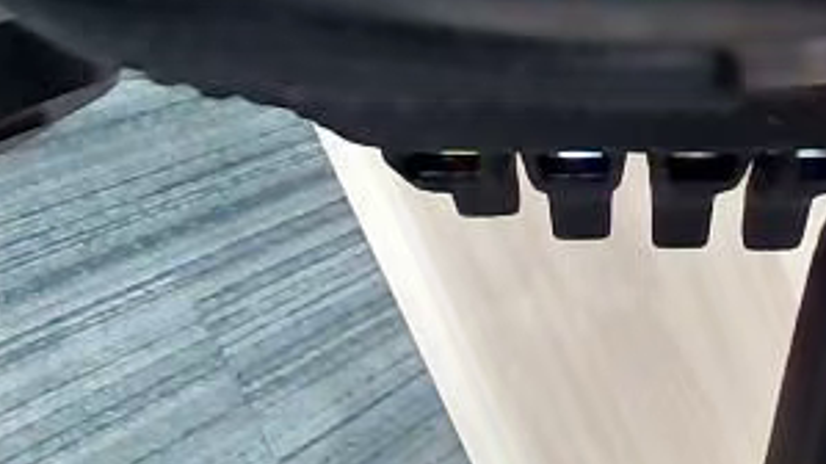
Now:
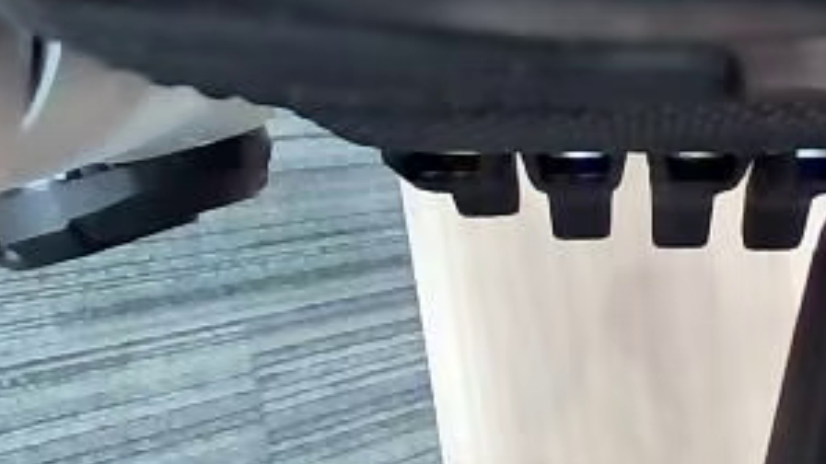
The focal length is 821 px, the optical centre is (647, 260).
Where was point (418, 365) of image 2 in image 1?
[373, 276]
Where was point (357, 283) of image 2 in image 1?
[284, 206]
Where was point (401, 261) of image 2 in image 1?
[324, 174]
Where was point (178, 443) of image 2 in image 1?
[144, 407]
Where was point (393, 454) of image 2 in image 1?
[372, 367]
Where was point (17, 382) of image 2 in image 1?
out of view
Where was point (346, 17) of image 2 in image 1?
on the gripper
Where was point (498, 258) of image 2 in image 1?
hidden
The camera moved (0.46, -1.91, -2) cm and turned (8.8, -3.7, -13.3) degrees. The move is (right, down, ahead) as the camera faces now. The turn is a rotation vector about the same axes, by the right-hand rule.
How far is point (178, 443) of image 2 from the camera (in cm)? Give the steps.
Same point in image 1: (144, 407)
Lens distortion: small
Without the rotation = (144, 407) rotated by (-8.8, 3.7, 13.3) degrees = (167, 418)
Disparity in y = 418 - 443 = -25 px
Pixels from centre = 418 - 260 = 158 px
Depth = (focal length · move down - pixels from centre · move ahead) / disparity = (821 · (-1.91) - 158 · (-2)) / (-25) = (-1568.11 - (-316)) / (-25) = -1252.11 / (-25) = 50.1 cm
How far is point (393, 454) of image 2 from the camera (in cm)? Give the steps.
Same point in image 1: (372, 367)
Lens distortion: small
Without the rotation = (372, 367) rotated by (-8.8, 3.7, 13.3) degrees = (391, 433)
Disparity in y = 433 - 454 = -21 px
Pixels from centre = 433 - 260 = 173 px
Depth = (focal length · move down - pixels from centre · move ahead) / disparity = (821 · (-1.91) - 173 · (-2)) / (-21) = (-1568.11 - (-346)) / (-21) = -1222.11 / (-21) = 58.2 cm
